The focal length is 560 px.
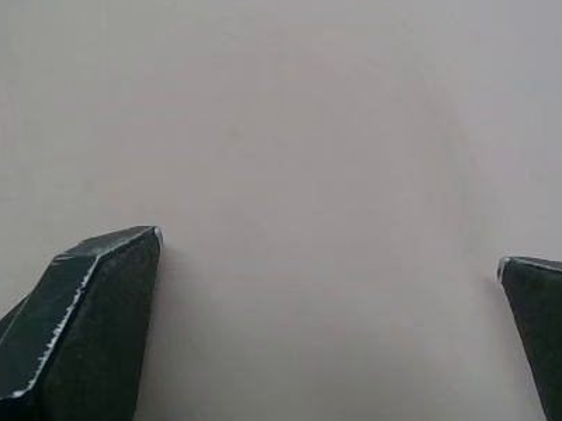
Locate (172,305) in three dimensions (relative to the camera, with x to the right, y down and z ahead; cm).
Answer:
(-2.0, 1.7, 10.0)

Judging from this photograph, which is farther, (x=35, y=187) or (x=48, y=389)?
(x=35, y=187)

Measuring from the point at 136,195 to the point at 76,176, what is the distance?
13mm

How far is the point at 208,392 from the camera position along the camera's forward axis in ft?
0.302

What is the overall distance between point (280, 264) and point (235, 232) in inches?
0.44

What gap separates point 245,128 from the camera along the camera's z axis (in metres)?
0.126

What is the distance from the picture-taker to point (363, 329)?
0.333ft

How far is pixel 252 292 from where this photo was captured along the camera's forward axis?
10.3cm

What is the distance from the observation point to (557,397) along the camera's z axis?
0.081 metres

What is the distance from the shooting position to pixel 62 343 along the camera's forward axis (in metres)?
0.061

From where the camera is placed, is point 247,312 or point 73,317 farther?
point 247,312

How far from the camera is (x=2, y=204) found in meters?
0.108

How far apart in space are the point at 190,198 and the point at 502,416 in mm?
71

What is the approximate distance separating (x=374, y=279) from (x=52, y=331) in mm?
63

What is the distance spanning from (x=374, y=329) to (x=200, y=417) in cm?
3.5

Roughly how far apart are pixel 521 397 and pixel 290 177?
0.204ft

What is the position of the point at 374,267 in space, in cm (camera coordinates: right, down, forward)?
(1.8, 1.1, 10.9)

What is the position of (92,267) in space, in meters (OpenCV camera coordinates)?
(-0.024, 0.007, 0.072)

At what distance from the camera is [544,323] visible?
86mm

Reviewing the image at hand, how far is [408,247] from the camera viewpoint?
0.113m

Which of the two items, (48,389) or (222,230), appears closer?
(48,389)
